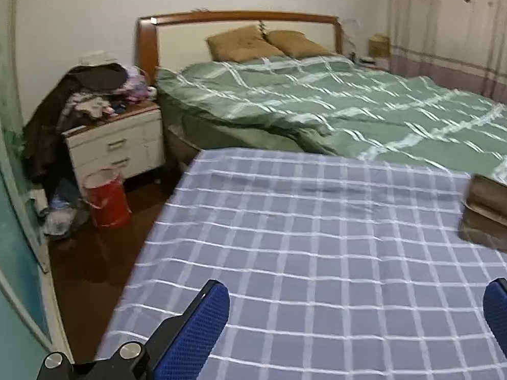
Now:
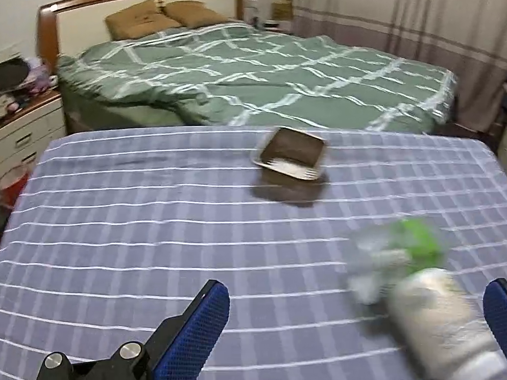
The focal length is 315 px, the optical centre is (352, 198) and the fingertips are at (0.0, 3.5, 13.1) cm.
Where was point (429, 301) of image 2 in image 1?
out of view
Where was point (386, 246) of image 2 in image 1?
out of view
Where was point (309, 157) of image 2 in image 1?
[501, 205]
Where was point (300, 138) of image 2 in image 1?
[495, 188]
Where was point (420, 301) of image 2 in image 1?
out of view
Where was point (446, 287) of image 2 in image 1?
out of view
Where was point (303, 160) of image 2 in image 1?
[494, 208]
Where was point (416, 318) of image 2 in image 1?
out of view
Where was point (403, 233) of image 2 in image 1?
out of view
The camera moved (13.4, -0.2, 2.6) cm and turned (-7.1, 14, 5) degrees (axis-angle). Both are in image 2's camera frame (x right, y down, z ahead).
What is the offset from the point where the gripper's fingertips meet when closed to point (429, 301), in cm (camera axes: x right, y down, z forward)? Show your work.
Same point in image 1: out of view, so can't triangulate
Depth ≈ 18.0 cm
Right of the camera ≈ 4.7 cm
Down from the camera ≈ 6.2 cm
From the fingertips = (right, down, depth) − fingertips = (4.7, 6.2, 18.0) − (0.0, 3.5, 13.1) = (4.7, 2.7, 4.9) cm
Between the fingers? no
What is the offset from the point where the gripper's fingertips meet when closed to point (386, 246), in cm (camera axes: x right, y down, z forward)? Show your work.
Same point in image 1: out of view, so can't triangulate
Depth ≈ 20.7 cm
Right of the camera = (x − centre x) × depth / focal length = (386 − 352) × 20.7 / 315 = 2.2 cm
Down from the camera = (y − centre y) × depth / focal length = (246 − 198) × 20.7 / 315 = 3.2 cm
From the fingertips = (right, down, depth) − fingertips = (2.2, 3.2, 20.7) − (0.0, 3.5, 13.1) = (2.2, -0.3, 7.6) cm
Between the fingers? no
